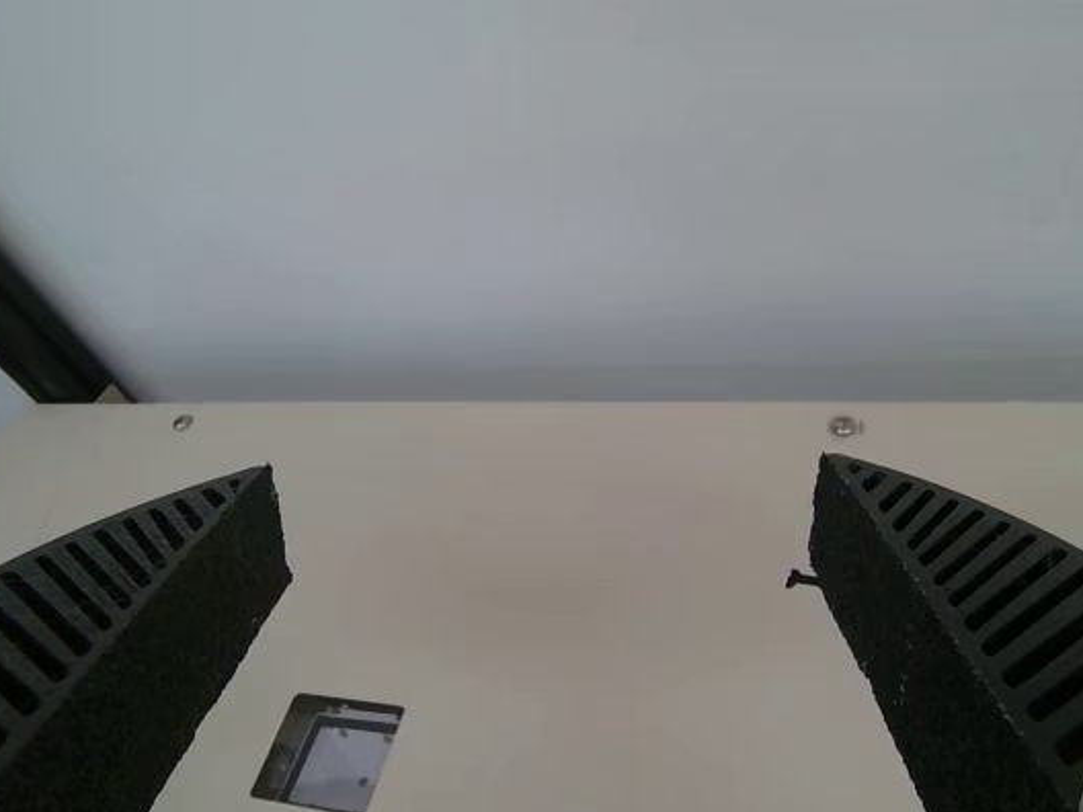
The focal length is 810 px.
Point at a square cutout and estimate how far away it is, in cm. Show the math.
Position in the image: (331, 749)
Endpoints: (317, 809), (337, 698)
Size in pixels = √((337 − 317)² + (809 − 698)²) = 113 px
Real size ≈ 5.2 cm
Depth = focal length × real size ÷ size in pixels = 810 × 5.2 ÷ 113 = 37.3 cm
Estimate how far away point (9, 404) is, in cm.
67.9
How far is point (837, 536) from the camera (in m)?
0.12
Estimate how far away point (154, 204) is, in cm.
50.2
